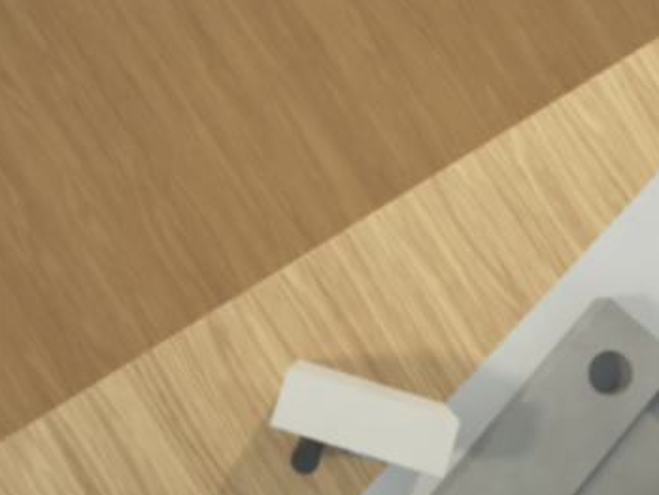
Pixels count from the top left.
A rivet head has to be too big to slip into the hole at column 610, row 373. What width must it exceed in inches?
1.1

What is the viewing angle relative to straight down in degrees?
5

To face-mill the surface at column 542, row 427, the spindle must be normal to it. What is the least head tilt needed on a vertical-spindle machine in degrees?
0

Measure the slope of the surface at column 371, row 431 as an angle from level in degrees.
0

